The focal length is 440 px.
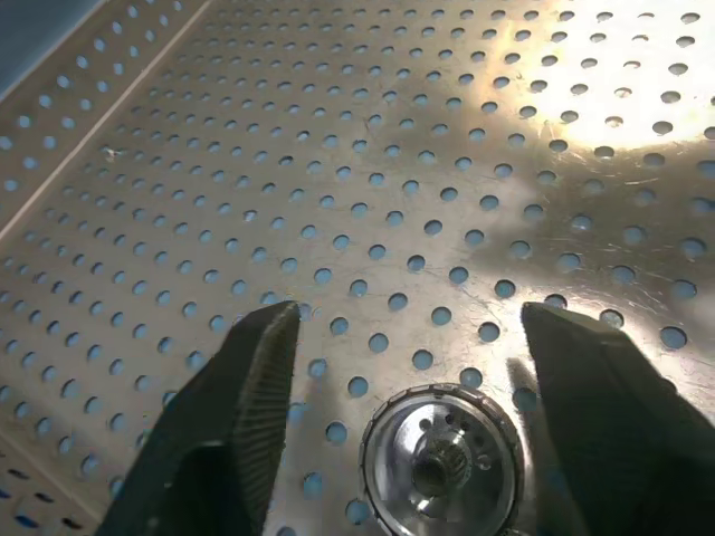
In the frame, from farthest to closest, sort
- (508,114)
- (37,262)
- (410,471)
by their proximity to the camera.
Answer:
(37,262) → (508,114) → (410,471)

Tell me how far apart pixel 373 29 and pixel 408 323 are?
0.561ft

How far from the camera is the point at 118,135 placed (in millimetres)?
250

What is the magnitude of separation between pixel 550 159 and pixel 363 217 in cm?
7.5

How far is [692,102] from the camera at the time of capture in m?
0.162

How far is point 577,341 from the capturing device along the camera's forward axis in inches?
3.11

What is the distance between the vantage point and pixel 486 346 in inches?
5.51

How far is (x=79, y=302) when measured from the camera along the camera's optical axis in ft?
0.648

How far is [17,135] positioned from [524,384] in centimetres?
27.0

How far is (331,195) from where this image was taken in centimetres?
18.7

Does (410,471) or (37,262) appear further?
(37,262)

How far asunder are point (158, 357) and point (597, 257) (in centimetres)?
16.5

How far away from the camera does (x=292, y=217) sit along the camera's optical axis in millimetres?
187

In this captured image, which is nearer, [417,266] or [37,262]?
[417,266]

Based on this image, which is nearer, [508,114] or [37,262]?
[508,114]

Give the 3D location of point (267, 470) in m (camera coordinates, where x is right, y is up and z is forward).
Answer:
(-0.015, -0.033, 0.072)

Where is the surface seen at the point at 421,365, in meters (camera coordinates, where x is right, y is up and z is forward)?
(0.020, -0.030, 0.142)

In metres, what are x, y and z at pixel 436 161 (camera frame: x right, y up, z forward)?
(0.031, 0.045, 0.181)

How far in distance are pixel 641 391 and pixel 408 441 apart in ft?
0.229

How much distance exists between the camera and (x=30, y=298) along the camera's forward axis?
0.207 m

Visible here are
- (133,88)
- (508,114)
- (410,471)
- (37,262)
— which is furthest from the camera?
(133,88)

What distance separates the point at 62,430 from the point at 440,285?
0.155 meters

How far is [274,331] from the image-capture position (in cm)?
8.4
